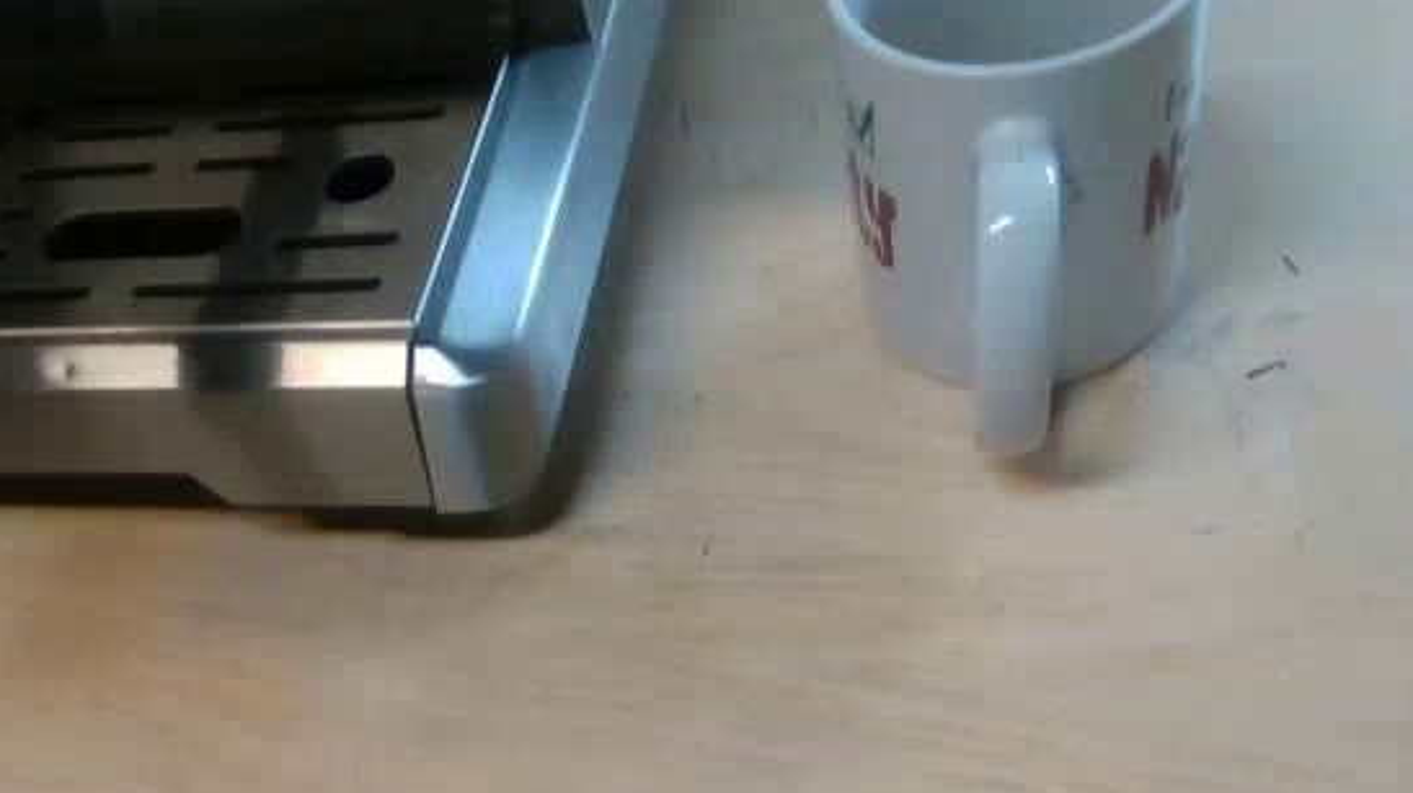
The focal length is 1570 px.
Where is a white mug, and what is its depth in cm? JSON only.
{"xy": [1078, 158], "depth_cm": 33.7}
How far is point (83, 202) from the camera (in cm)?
42.6
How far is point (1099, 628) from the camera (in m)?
0.35
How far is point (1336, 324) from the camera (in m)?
0.39
